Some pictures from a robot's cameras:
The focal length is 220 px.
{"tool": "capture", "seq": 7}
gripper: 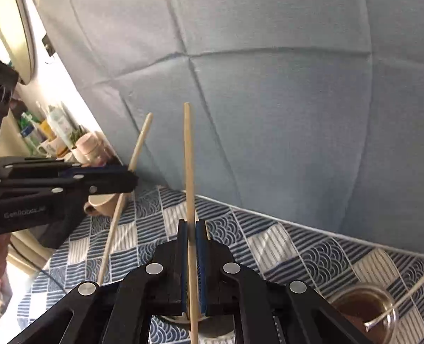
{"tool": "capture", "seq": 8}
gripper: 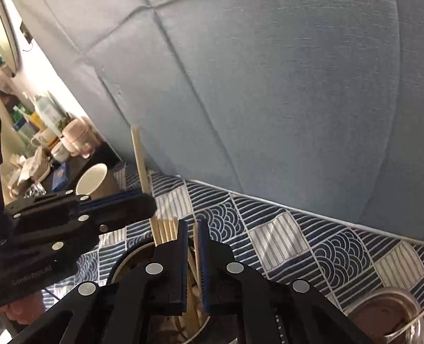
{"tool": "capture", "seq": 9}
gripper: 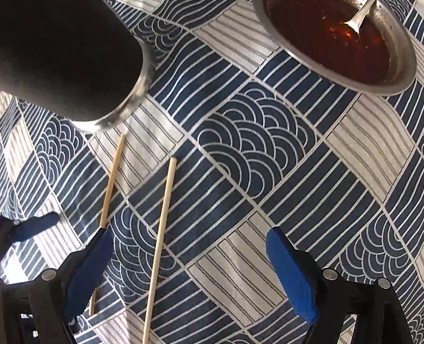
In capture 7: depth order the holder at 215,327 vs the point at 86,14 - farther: point at 86,14
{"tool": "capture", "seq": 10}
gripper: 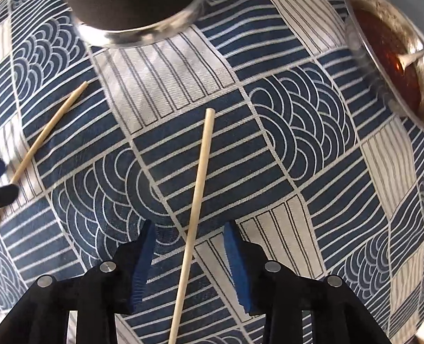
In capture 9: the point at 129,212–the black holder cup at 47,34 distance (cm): 14.7
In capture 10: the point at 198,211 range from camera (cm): 12.4
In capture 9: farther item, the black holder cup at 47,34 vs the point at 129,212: point at 129,212
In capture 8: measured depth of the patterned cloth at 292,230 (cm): 30.2
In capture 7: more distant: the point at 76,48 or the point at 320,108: point at 76,48
